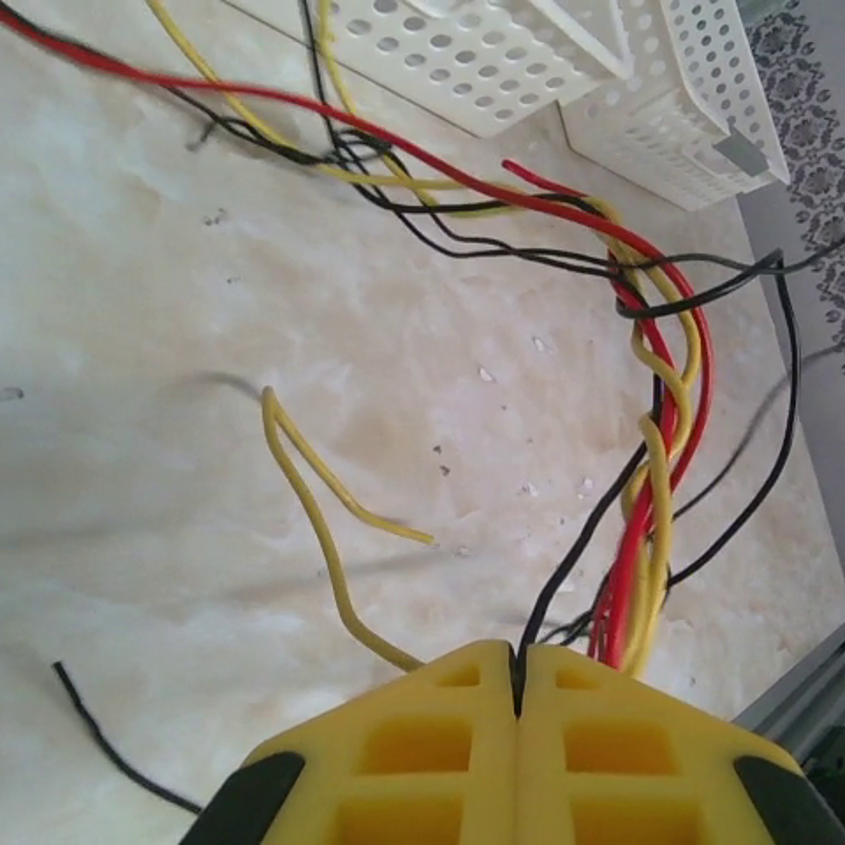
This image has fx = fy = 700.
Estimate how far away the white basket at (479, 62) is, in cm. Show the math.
True size ~ 12.1 cm
Edge pixels: (351, 68), (631, 68)
Size in pixels = 631 - 351 = 280 px
Depth = focal length * true size / size in pixels = 700 * 12.1 / 280 = 30.2 cm
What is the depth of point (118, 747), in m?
0.16
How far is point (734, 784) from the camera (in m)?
0.06
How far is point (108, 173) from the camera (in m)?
0.19
